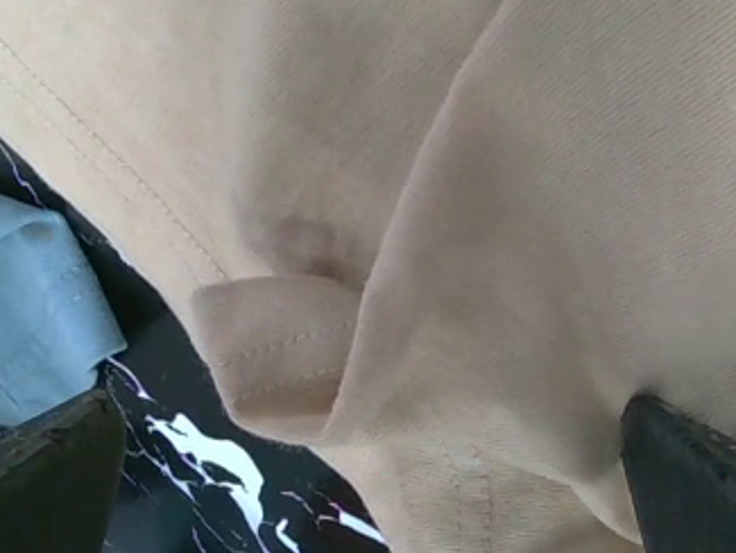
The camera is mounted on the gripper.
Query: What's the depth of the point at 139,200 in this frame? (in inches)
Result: 7.6 inches
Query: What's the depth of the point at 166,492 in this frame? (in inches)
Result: 10.3 inches
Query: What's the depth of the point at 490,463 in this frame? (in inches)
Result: 6.1 inches
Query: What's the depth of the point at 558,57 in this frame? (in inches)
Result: 4.6 inches
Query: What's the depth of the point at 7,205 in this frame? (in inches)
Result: 8.5 inches
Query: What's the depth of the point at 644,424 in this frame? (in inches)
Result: 5.4 inches
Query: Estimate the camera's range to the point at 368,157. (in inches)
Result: 5.9 inches
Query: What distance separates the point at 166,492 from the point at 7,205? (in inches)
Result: 3.8 inches
